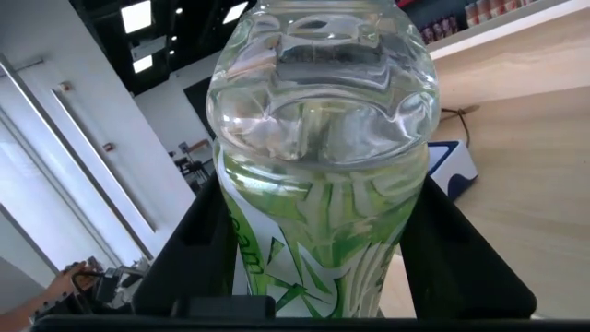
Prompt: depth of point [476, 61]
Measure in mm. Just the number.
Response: 675

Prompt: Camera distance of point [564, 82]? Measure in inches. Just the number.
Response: 21.8

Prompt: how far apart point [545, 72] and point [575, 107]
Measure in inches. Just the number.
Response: 5.1

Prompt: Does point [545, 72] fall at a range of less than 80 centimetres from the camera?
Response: Yes.

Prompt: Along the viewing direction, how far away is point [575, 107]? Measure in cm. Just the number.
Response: 47.9

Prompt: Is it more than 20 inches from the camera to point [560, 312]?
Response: No.

